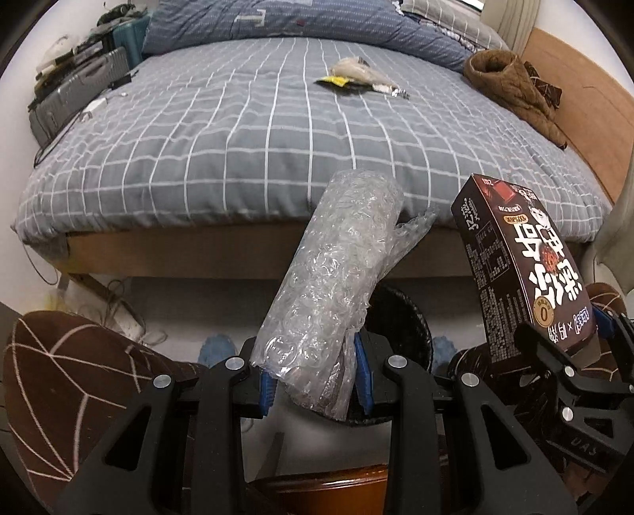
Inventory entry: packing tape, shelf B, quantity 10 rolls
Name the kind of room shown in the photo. A bedroom
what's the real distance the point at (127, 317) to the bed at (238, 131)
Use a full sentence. Measured in 3D, the distance from the point at (127, 317) to the bed at (238, 131) is 704 mm.
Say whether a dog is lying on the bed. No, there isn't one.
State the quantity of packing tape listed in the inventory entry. 10 rolls
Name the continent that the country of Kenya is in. Africa
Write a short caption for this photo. Two grippers hold bubble wrap and a dark snack box in front of a neatly made bed.
